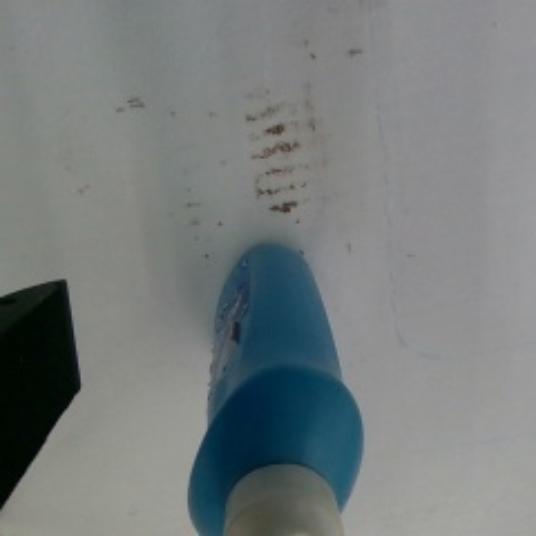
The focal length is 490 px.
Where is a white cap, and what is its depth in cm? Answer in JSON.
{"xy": [282, 503], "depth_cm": 12.8}
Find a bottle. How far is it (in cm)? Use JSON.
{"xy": [275, 465], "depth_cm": 14.2}
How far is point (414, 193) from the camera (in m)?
0.295
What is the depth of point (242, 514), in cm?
13.0
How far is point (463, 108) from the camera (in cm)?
28.1
